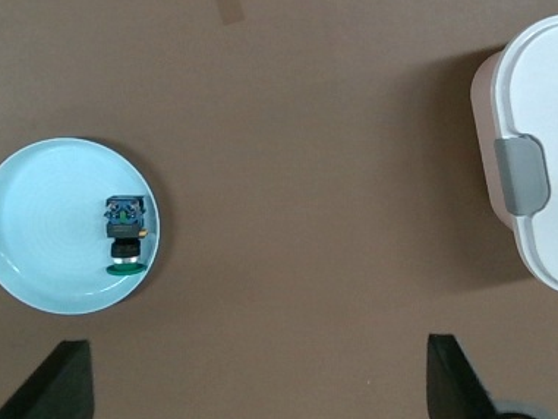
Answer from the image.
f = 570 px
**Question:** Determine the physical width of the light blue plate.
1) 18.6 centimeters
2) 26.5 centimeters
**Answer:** 1) 18.6 centimeters

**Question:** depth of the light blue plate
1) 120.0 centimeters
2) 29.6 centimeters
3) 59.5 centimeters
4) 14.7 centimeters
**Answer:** 3) 59.5 centimeters

